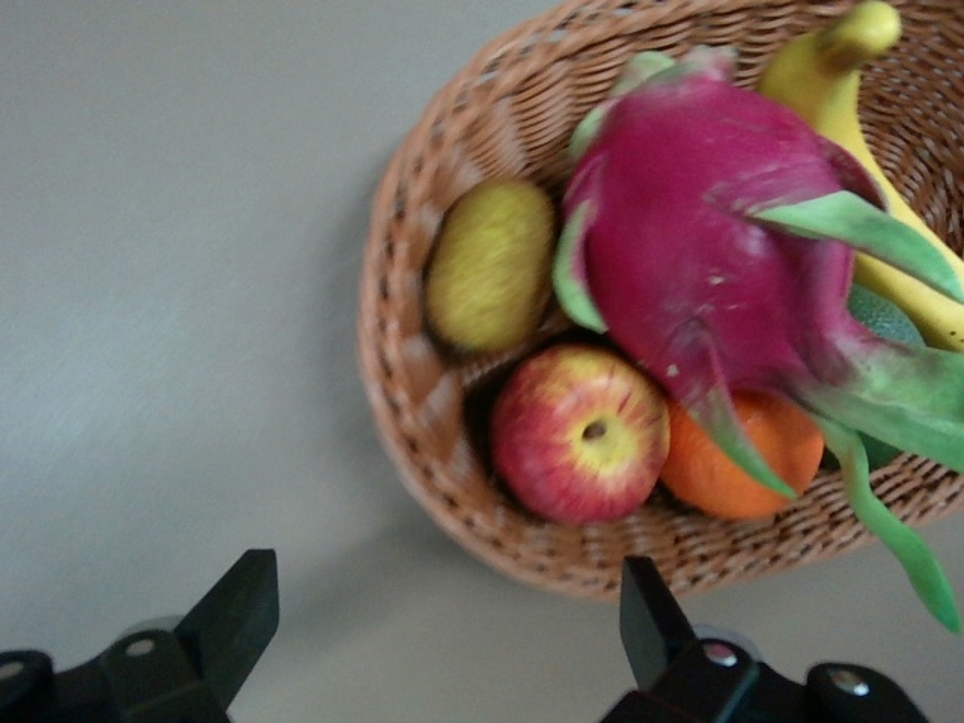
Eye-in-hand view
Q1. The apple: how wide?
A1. 7.1 cm

